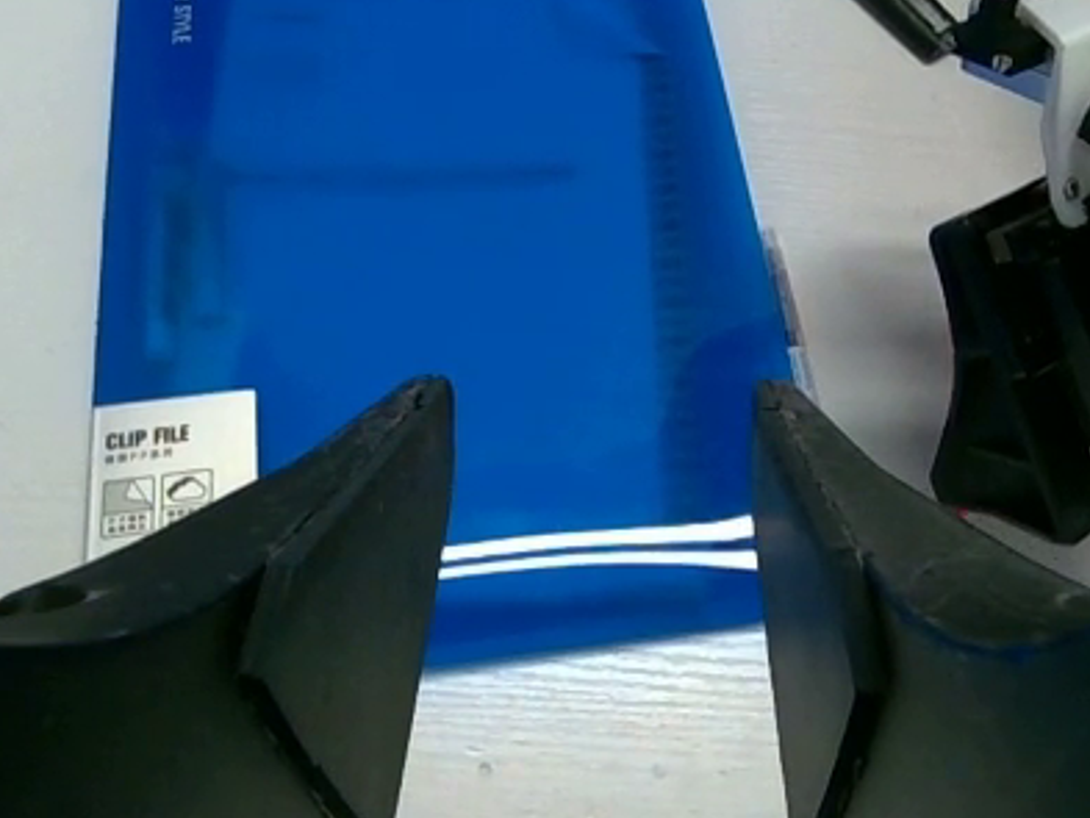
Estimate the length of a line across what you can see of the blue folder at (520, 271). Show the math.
Actual span ≈ 24.0 cm
Edge pixels: (101, 310), (761, 250)
Apparent span = √((761 − 101)² + (310 − 250)²) = 663 px
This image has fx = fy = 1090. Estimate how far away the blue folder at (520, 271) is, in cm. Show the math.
Distance from the camera = focal length × actual span ÷ apparent span = 1090 × 24.0 ÷ 663 = 39.5 cm
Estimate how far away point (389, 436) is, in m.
0.118
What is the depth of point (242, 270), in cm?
39.0
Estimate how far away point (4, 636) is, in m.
0.060
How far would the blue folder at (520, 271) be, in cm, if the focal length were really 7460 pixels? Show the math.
Distance from the camera = focal length × actual span ÷ apparent span = 7460 × 24.0 ÷ 663 = 270.0 cm
